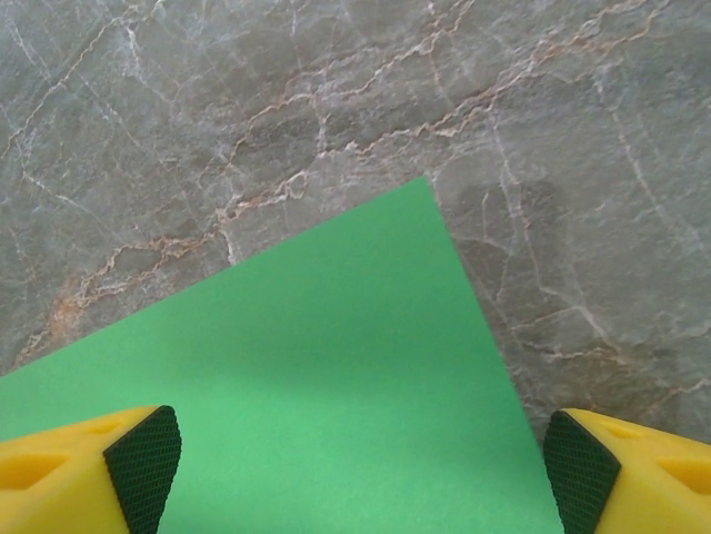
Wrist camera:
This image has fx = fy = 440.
Need depth of the paper at x=334, y=378 from the camera. Answer: That's 10.7 centimeters.
Depth reading at point x=454, y=120? Answer: I'd say 9.6 centimeters.
So how far away from us is point x=642, y=473 in this picture? Answer: I'd estimate 6.4 centimeters.
Distance, the paper at x=334, y=378 to point x=454, y=120? Answer: I'd say 6.7 centimeters.
If you stretched a string from point x=437, y=518 straight to point x=199, y=429, how long would it be? Answer: I'd say 6.7 centimeters.
Tell me the distance from the viewpoint to point x=184, y=88. Answer: Depth: 11.4 centimeters.
How far does point x=683, y=432 lie from the point of view of this shot? Answer: It's 8.7 centimeters away.
